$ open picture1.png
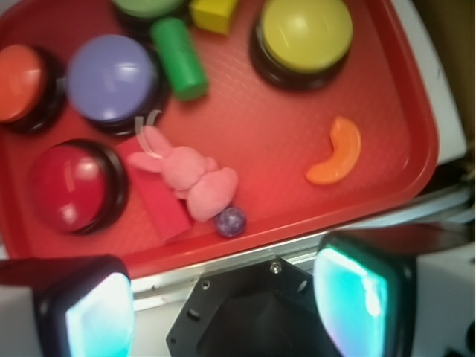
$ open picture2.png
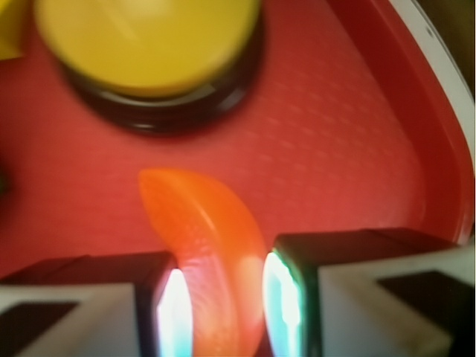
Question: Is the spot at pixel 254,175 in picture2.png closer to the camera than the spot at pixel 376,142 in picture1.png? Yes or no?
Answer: Yes.

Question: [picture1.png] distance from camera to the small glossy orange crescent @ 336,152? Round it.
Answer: 21 centimetres.

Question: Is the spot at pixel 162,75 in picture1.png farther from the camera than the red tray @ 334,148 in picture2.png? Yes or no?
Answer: Yes.

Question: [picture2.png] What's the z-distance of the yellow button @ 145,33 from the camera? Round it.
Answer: 7 centimetres.

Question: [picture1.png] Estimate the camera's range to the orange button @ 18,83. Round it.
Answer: 19 centimetres.

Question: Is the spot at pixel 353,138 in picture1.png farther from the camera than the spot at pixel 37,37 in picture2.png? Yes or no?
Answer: Yes.

